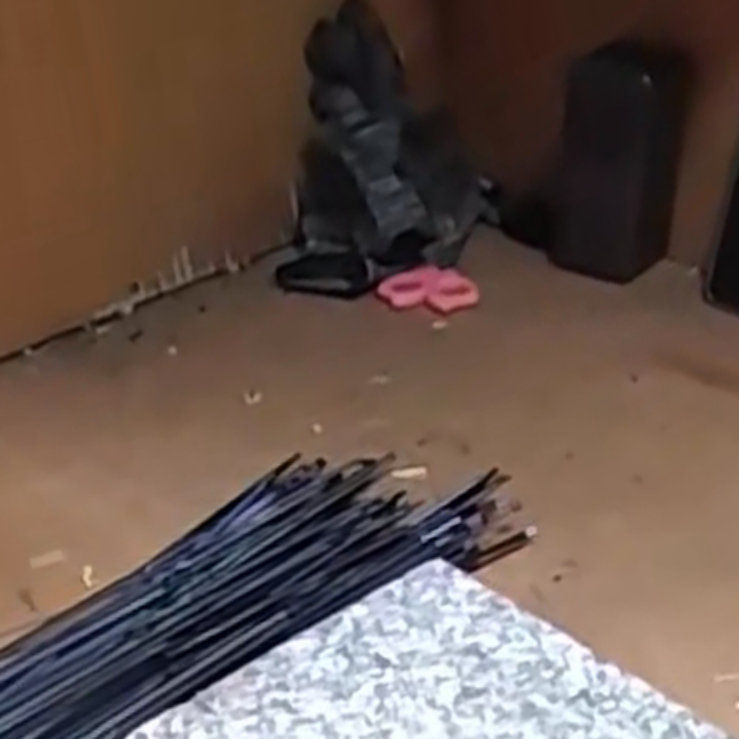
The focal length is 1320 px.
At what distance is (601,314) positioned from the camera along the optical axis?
32.84 inches

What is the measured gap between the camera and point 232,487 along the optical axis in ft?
2.165

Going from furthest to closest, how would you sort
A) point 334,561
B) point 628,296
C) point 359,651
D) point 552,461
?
1. point 628,296
2. point 552,461
3. point 334,561
4. point 359,651

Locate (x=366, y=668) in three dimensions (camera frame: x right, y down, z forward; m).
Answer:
(-0.001, 0.116, 0.507)

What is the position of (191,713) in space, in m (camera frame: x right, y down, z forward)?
(-0.067, 0.129, 0.483)

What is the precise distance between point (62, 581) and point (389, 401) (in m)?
0.221

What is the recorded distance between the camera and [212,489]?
2.162ft

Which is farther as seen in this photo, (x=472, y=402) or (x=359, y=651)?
(x=472, y=402)

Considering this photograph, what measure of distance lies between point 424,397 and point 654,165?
0.247 metres

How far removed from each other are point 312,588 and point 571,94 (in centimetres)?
47.5

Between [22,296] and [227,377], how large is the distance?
0.161 m

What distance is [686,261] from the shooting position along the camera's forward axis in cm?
86.8

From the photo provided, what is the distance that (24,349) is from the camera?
0.800 meters

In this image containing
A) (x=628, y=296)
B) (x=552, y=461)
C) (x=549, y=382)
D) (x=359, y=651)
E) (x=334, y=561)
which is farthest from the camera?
(x=628, y=296)

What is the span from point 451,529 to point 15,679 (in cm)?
20.6

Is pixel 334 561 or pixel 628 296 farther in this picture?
pixel 628 296

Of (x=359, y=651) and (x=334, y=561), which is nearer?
(x=359, y=651)

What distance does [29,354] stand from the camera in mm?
801

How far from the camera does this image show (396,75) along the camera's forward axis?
875mm

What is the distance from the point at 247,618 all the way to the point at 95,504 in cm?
15.0

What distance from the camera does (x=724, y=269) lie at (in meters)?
0.815

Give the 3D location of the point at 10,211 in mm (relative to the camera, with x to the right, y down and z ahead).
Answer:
(-220, -98, 805)

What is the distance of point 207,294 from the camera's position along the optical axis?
882 millimetres
